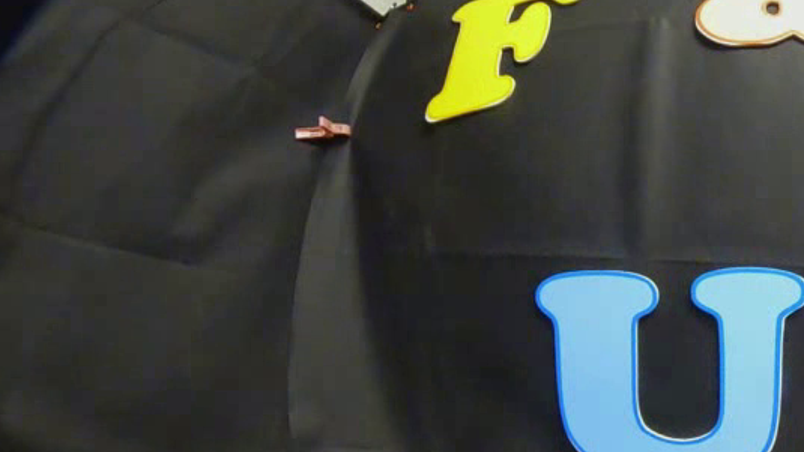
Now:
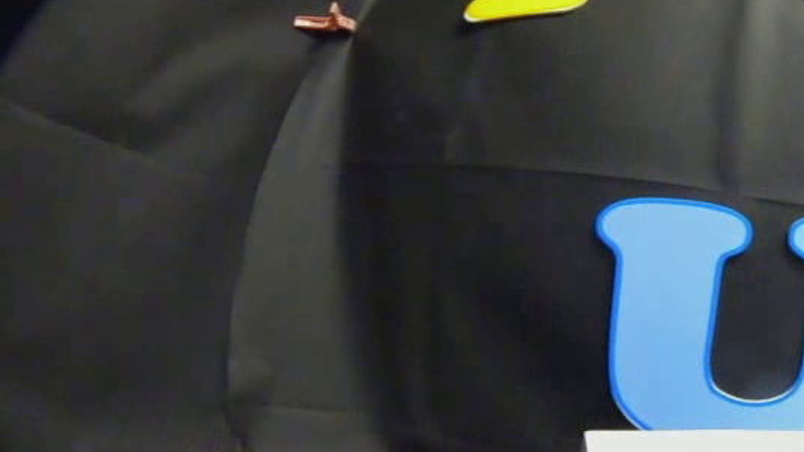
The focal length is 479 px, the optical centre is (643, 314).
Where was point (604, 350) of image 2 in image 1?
[556, 400]
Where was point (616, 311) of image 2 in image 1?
[560, 368]
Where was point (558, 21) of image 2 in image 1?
[494, 113]
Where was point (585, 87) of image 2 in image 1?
[518, 175]
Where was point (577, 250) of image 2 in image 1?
[526, 319]
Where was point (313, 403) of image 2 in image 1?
[356, 443]
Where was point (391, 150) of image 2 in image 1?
[390, 241]
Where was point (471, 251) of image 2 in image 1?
[454, 322]
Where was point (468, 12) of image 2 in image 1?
[427, 113]
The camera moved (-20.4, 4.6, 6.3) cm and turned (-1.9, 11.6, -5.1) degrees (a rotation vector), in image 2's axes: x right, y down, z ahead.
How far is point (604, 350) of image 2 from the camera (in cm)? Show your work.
In image 1: (556, 400)
Lens distortion: too large to triangulate
Estimated depth ~ 52.7 cm
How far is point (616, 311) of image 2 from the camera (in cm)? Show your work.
In image 1: (560, 368)
Lens distortion: small
Without the rotation = (560, 368) rotated by (1.9, -11.6, 5.1) degrees = (451, 342)
Parallax in x = 451 - 616 = -165 px
Pixels from centre = 451 - 643 = -192 px
Depth = (focal length * move right - pixels from centre * move ahead) / parallax = (479 * (-20.4) - (-192) * 6.3) / (-165) = (-9771.6 - (-1209.6)) / (-165) = -8562 / (-165) = 51.9 cm
